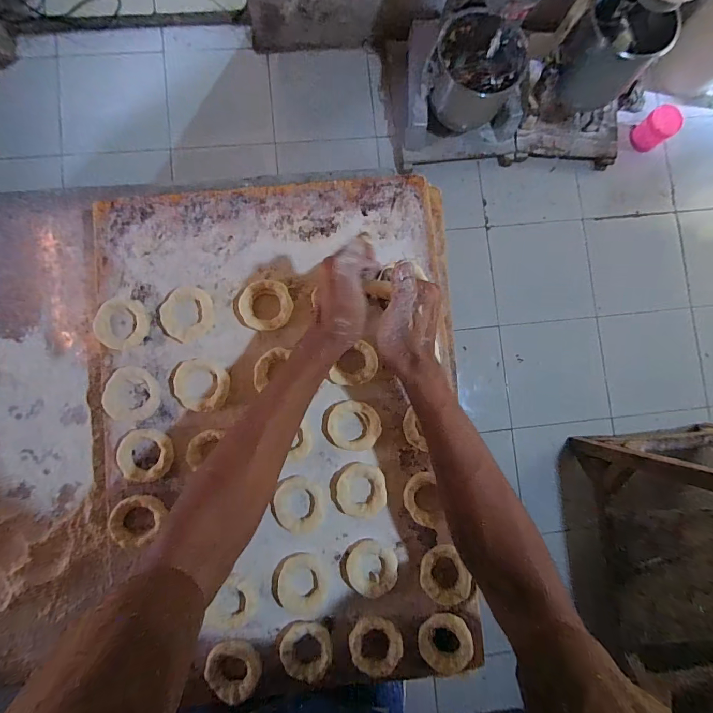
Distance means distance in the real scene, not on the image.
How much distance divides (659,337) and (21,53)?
2.686 m

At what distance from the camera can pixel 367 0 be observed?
1332 mm

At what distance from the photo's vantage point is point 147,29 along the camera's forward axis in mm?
1461

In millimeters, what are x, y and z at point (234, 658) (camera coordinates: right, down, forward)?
(-142, 351, 437)

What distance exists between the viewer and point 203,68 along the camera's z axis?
1.429m

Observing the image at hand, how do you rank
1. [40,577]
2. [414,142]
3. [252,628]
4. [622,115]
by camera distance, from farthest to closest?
1. [622,115]
2. [414,142]
3. [40,577]
4. [252,628]

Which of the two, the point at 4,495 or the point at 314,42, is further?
the point at 314,42

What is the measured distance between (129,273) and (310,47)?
147.9 centimetres

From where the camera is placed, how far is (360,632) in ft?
1.449

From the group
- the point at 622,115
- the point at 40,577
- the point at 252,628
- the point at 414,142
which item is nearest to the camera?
the point at 252,628

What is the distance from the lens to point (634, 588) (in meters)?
1.265

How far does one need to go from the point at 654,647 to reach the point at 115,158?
8.363ft

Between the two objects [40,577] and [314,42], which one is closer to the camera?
[40,577]

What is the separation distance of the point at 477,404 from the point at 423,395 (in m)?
1.139

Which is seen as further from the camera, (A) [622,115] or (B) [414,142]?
(A) [622,115]

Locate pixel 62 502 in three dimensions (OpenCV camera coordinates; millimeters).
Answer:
(-386, 191, 495)

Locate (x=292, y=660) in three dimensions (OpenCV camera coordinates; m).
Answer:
(-0.073, 0.348, 0.431)

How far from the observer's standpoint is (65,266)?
1.681 feet

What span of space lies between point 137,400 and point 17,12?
195.3 cm

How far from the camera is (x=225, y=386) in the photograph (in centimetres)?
45.2

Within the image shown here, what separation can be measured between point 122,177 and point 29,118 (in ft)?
1.478

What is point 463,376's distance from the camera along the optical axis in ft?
4.682

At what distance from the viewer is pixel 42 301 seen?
0.509 meters
